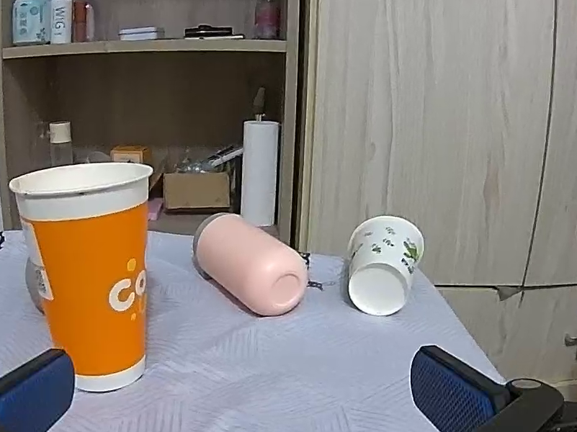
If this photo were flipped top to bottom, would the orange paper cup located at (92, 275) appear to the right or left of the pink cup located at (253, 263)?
left
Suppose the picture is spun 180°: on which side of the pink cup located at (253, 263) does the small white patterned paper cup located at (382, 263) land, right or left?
left
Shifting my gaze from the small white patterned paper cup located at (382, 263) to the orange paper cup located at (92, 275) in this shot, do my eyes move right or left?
left
